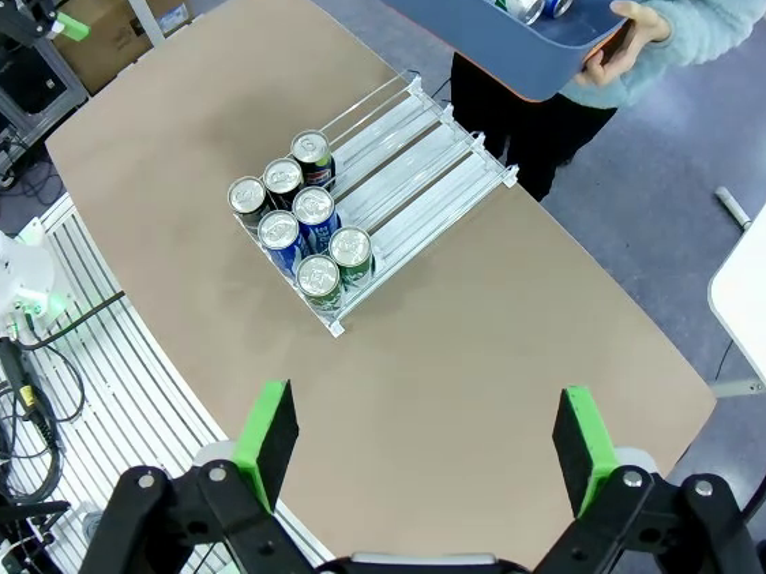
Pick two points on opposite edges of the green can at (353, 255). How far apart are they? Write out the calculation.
Actual size ≈ 4.6 cm
Edges: (334, 261), (371, 251)
Size in pixels = √((371 − 334)² + (261 − 251)²) = 38 px
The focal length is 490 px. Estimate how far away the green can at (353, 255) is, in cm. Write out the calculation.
Depth = focal length × actual size / size in pixels = 490 × 4.6 / 38 = 59.3 cm
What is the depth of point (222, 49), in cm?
82.9
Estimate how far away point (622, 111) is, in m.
1.91
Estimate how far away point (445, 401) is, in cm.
67.7
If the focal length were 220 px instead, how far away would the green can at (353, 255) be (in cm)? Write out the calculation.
Depth = focal length × actual size / size in pixels = 220 × 4.6 / 38 = 26.6 cm
